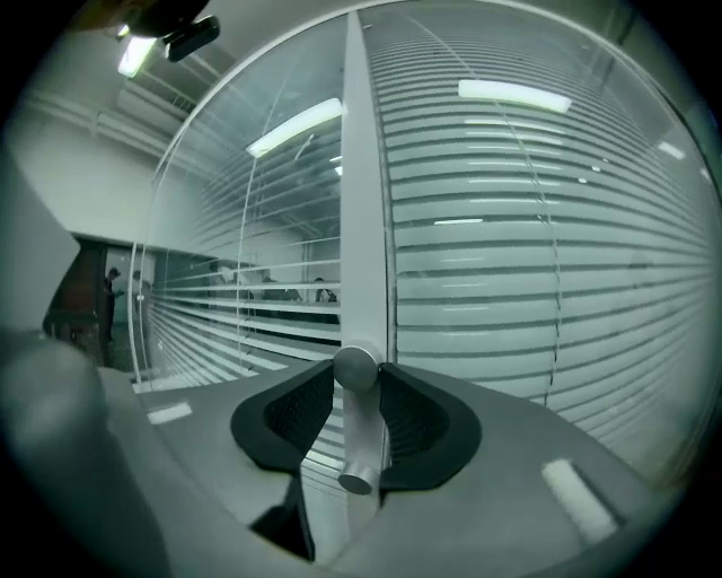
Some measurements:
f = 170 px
**Which is farther from the spot the photo was taken from, the surface at <502, 384> or the surface at <216, 287>?
1: the surface at <216, 287>
2: the surface at <502, 384>**
1

**Compared with the surface at <334, 172>, is the surface at <438, 200> farther from the camera?
1: Yes
2: No**
2

**Estimate depth: the post located at <364, 169>.
1: 11 centimetres
2: 5 centimetres
3: 7 centimetres**
1

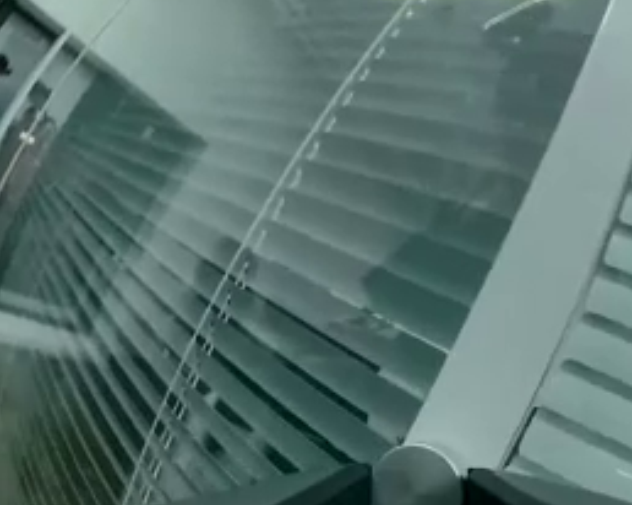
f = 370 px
**Which is farther from the spot the photo was taken from, the surface at <407, 99> or the small round metal knob located at <420, 489>?
1: the small round metal knob located at <420, 489>
2: the surface at <407, 99>**
2

**Compared with the grey mullion located at <586, 148>, is the surface at <243, 334> farther from the camera?
1: Yes
2: No**
1

**Estimate depth: the surface at <229, 194>.
1: 27 centimetres
2: 50 centimetres**
1

